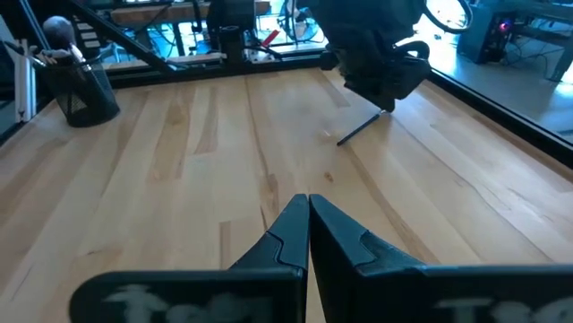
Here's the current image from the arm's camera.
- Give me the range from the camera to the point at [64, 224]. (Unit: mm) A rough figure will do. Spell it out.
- two hundred ninety-nine millimetres
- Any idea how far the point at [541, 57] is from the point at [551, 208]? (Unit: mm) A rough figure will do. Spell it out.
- three thousand five hundred one millimetres
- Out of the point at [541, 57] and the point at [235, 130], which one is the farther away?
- the point at [541, 57]
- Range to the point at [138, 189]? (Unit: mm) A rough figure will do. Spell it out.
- three hundred thirty-nine millimetres
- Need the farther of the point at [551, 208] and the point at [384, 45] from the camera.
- the point at [384, 45]
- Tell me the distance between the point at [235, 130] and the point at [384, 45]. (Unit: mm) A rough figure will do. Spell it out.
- two hundred thirty-four millimetres
